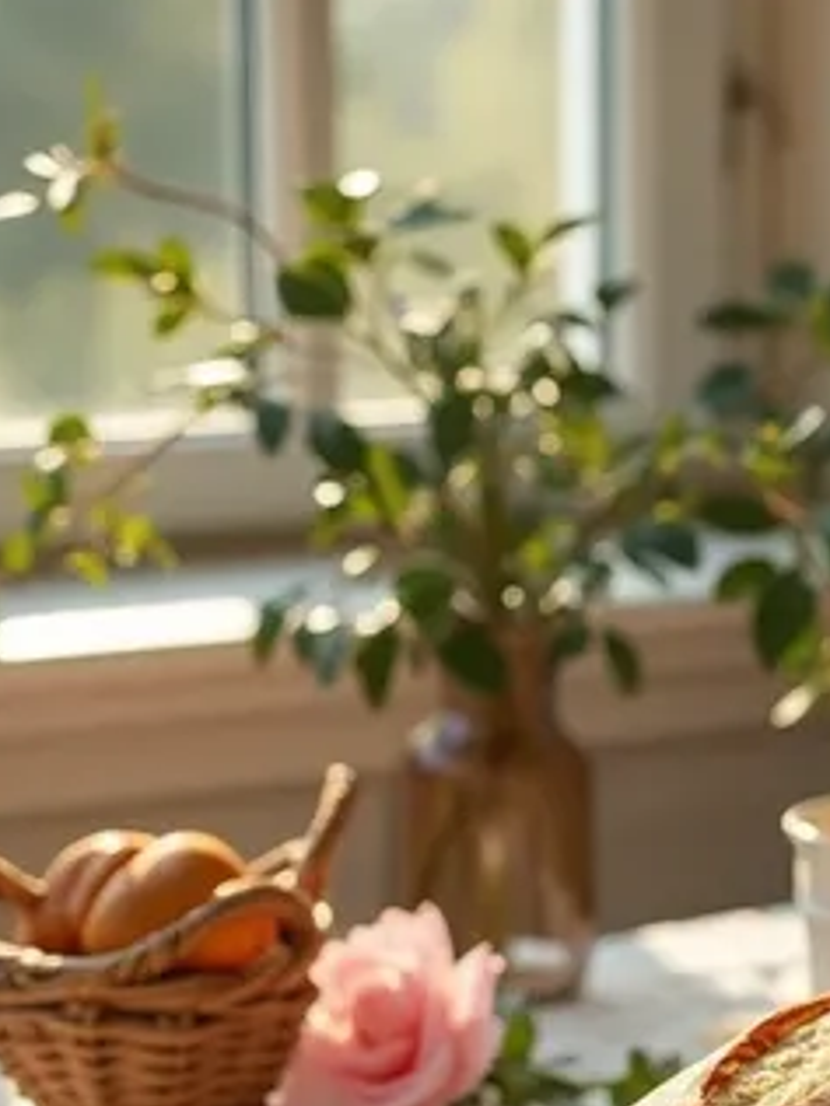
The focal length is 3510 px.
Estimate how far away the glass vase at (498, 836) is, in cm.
182.0
